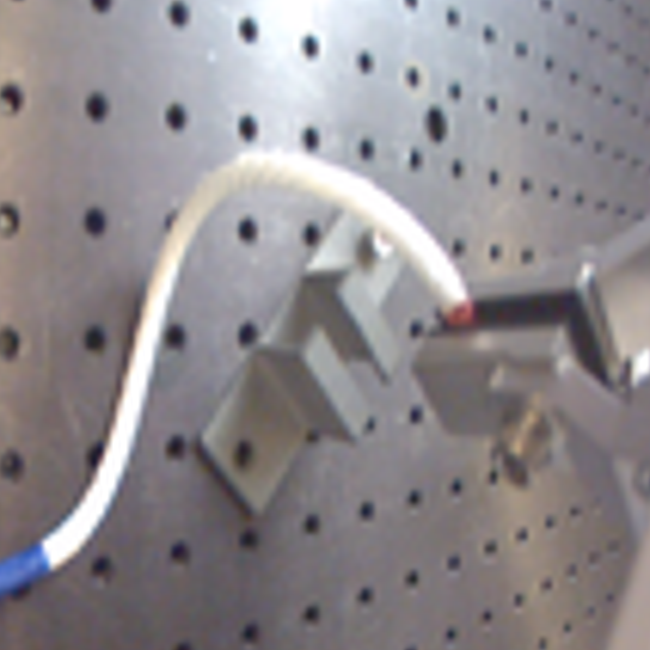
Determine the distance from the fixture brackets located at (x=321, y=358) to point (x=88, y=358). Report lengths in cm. about 6.4 centimeters
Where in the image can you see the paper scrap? I don't see any paper scrap in this image.
